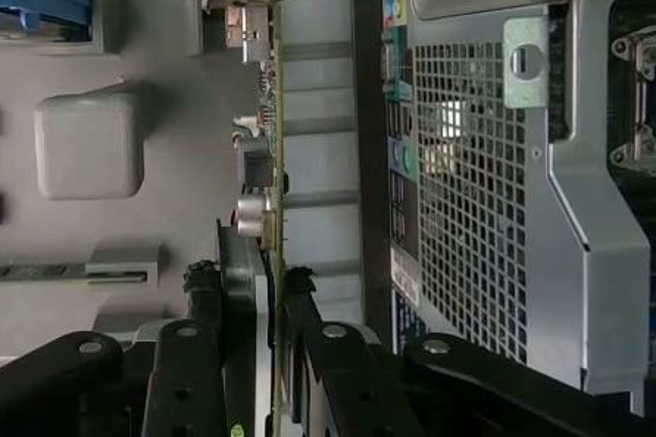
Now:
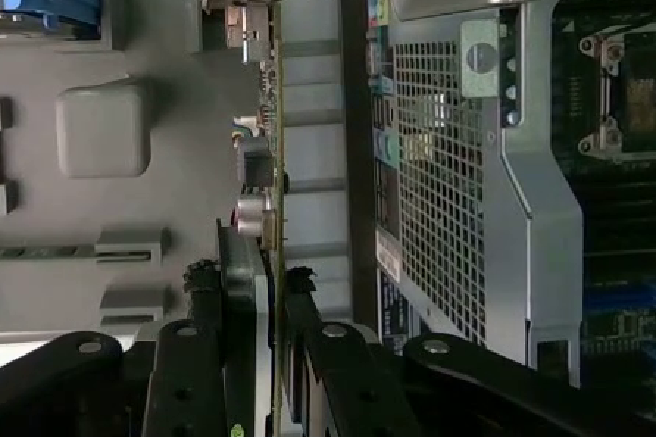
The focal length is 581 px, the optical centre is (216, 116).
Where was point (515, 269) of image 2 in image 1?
[567, 308]
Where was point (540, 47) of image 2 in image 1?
[595, 50]
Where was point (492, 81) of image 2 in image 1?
[538, 89]
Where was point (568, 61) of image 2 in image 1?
hidden
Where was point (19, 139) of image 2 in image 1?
[4, 149]
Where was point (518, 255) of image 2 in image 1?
[571, 291]
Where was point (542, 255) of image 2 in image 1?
[601, 293]
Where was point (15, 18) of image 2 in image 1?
out of view
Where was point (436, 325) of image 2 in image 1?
hidden
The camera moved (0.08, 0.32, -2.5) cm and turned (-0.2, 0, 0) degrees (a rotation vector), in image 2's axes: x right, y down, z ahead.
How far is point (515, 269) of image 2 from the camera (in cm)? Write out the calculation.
In image 1: (567, 308)
Lens distortion: small
Without the rotation = (567, 308) rotated by (0.2, 0, 0) degrees = (567, 306)
Parallax in x = 567 − 515 = 52 px
Pixels from centre = 567 − 216 = 351 px
Depth = (focal length × move right − pixels from centre × move ahead) ÷ parallax = (581 × 0.08 − 351 × (-2.5)) ÷ 52 = (46.48 − (-877.5)) ÷ 52 = 923.98 ÷ 52 = 17.8 cm
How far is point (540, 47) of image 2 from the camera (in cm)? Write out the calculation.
In image 1: (595, 50)
Lens distortion: small
Without the rotation = (595, 50) rotated by (0.2, 0, 0) degrees = (595, 48)
Parallax in x = 595 − 540 = 55 px
Pixels from centre = 595 − 216 = 379 px
Depth = (focal length × move right − pixels from centre × move ahead) ÷ parallax = (581 × 0.08 − 379 × (-2.5)) ÷ 55 = (46.48 − (-947.5)) ÷ 55 = 993.98 ÷ 55 = 18.1 cm
